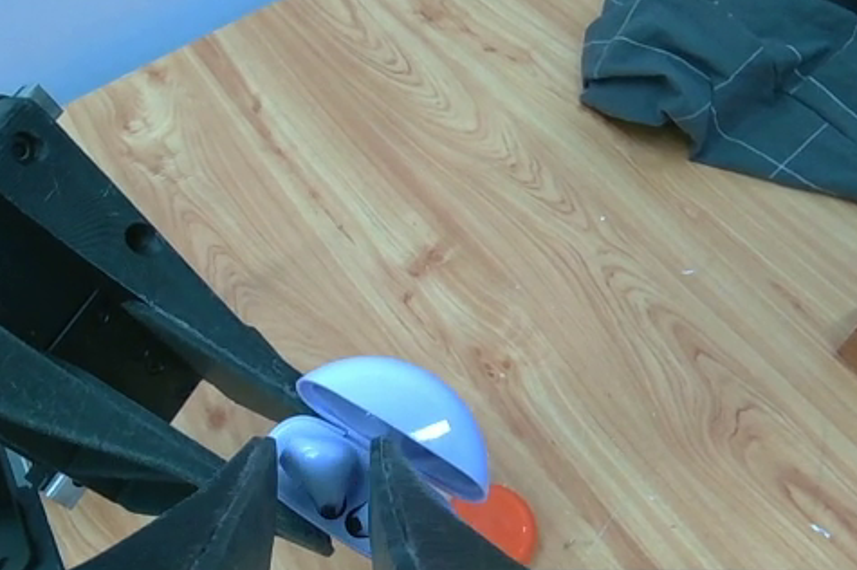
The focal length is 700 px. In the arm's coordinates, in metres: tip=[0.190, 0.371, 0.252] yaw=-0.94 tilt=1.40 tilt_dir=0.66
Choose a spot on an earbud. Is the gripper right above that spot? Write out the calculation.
Earbud: pixel (323, 464)
Going straight down, the gripper lands at: (325, 467)
Gap right in the image ~ 0.000 m
Gap up in the image ~ 0.000 m
Image right, in the arm's axes = (cos(yaw), sin(yaw)) = (cos(-0.94), sin(-0.94)) = (0.590, -0.808)
Image up, in the arm's axes = (-sin(yaw), cos(yaw)) = (0.808, 0.590)
Move = gap right * image right + gap up * image up = 0.000 * (0.590, -0.808) + 0.000 * (0.808, 0.590) = (0.000, 0.000) m
New position = tip + move = (0.190, 0.371) + (0.000, 0.000) = (0.190, 0.371) m
Length of the move = sqrt(0.000**2 + 0.000**2) = 0.000 m
Lined up (within 0.02 m)? 0.000 < 0.02, so yes
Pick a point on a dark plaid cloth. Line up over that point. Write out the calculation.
Dark plaid cloth: pixel (783, 49)
Going straight down, the gripper lands at: (325, 467)
Gap right in the image ~ 0.253 m
Gap up in the image ~ 0.330 m
Image right, in the arm's axes = (cos(yaw), sin(yaw)) = (cos(-0.94), sin(-0.94)) = (0.590, -0.808)
Image up, in the arm's axes = (-sin(yaw), cos(yaw)) = (0.808, 0.590)
Move = gap right * image right + gap up * image up = 0.253 * (0.590, -0.808) + 0.330 * (0.808, 0.590) = (0.416, -0.010) m
New position = tip + move = (0.190, 0.371) + (0.416, -0.010) = (0.606, 0.361) m
Length of the move = sqrt(0.416**2 + (-0.010)**2) = 0.416 m
Already lined up (within 0.02 m)? 0.416 >= 0.02, so no
